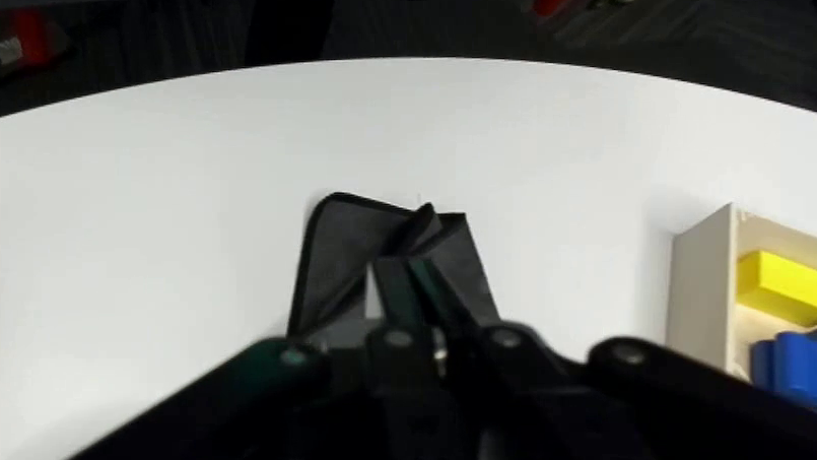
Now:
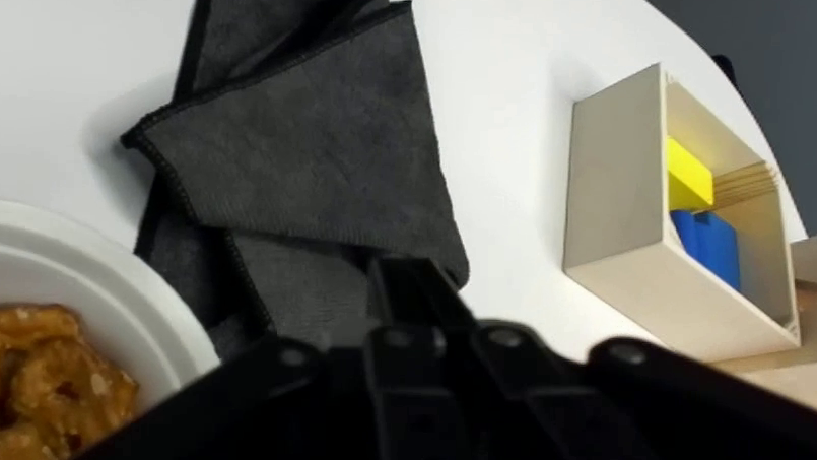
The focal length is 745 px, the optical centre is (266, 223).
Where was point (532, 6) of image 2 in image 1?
[619, 158]
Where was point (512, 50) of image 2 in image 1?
[597, 206]
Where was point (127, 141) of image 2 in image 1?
hidden
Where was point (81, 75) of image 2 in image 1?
[225, 333]
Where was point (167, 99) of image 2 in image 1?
[284, 334]
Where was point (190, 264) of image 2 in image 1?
hidden
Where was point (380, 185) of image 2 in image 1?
hidden
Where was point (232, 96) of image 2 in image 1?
[317, 335]
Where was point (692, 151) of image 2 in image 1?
[808, 264]
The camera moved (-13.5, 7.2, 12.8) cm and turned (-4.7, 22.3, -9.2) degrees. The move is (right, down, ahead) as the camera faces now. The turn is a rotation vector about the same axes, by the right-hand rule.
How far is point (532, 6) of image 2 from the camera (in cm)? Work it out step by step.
In image 1: (619, 158)
Lens distortion: small
Corrected for the turn = (619, 158) rotated by (4.7, -22.3, 9.2) degrees = (318, 135)
Shift in x = 318 - 532 = -214 px
Pixels from centre = 318 - 266 = 52 px
Depth = (focal length * move right - pixels from centre * move ahead) / shift = (745 * (-13.5) - 52 * 12.8) / (-214) = (-10057.5 - 665.6) / (-214) = -10723.1 / (-214) = 50.1 cm
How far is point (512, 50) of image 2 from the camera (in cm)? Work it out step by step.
In image 1: (597, 206)
Lens distortion: small
Corrected for the turn = (597, 206) rotated by (4.7, -22.3, 9.2) degrees = (292, 175)
Shift in x = 292 - 512 = -220 px
Pixels from centre = 292 - 266 = 26 px
Depth = (focal length * move right - pixels from centre * move ahead) / shift = (745 * (-13.5) - 26 * 12.8) / (-220) = (-10057.5 - 332.8) / (-220) = -10390.3 / (-220) = 47.2 cm
